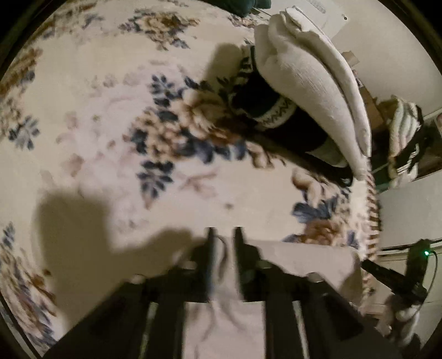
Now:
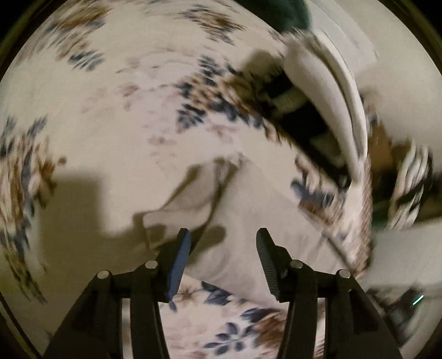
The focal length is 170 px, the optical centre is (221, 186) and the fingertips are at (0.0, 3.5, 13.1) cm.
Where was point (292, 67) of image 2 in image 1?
[272, 70]
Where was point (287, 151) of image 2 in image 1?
[281, 172]
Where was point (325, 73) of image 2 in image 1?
[317, 70]
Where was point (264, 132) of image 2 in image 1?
[250, 160]
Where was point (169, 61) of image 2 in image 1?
[112, 102]
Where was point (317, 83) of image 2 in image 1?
[310, 86]
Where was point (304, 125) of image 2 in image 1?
[297, 137]
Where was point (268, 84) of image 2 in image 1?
[242, 87]
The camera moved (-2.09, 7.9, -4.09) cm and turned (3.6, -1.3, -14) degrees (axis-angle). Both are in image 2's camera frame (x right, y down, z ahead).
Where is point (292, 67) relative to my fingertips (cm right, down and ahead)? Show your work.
Match in image 1: (272, 70)
Lens distortion: too large to triangulate
Estimated depth ≈ 17.9 cm
Right of the camera ≈ 10.0 cm
Down from the camera ≈ -16.7 cm
From the fingertips = (right, down, depth) - fingertips = (10.0, -16.7, 17.9) - (0.0, 3.5, 13.1) = (10.0, -20.2, 4.8) cm
Between the fingers? no
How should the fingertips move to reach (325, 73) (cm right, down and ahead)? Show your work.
Match in image 1: (317, 70)
Lens distortion: too large to triangulate
Estimated depth ≈ 16.3 cm
Right of the camera ≈ 14.3 cm
Down from the camera ≈ -15.7 cm
From the fingertips = (right, down, depth) - fingertips = (14.3, -15.7, 16.3) - (0.0, 3.5, 13.1) = (14.3, -19.2, 3.2) cm
Between the fingers? no
